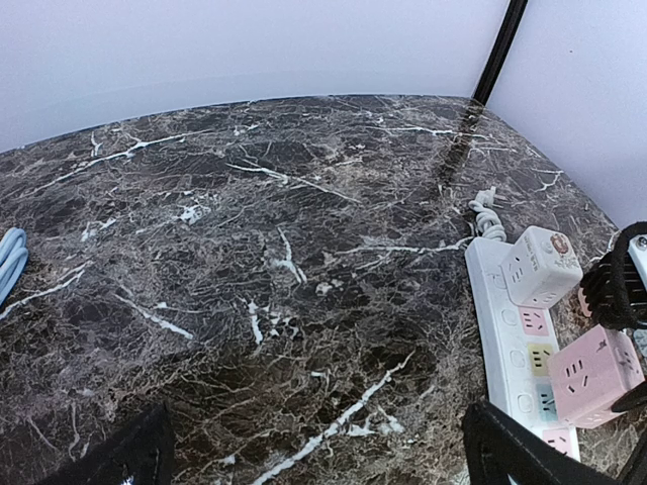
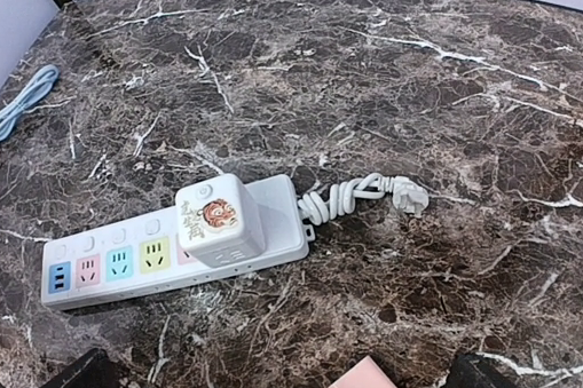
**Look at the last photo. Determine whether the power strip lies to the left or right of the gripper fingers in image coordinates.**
Left

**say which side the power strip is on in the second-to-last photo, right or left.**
Right

